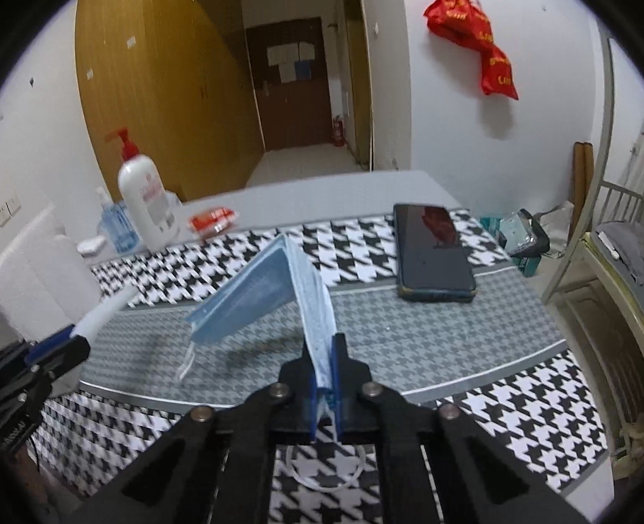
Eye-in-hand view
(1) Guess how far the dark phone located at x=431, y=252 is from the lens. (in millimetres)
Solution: 249
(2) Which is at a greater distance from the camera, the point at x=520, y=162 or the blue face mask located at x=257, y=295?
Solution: point at x=520, y=162
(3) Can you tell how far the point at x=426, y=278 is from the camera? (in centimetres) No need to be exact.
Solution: 22
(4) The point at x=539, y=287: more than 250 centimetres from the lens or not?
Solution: Nope
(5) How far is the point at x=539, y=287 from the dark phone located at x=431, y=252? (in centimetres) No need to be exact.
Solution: 141
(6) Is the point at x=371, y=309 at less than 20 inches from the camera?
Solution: Yep
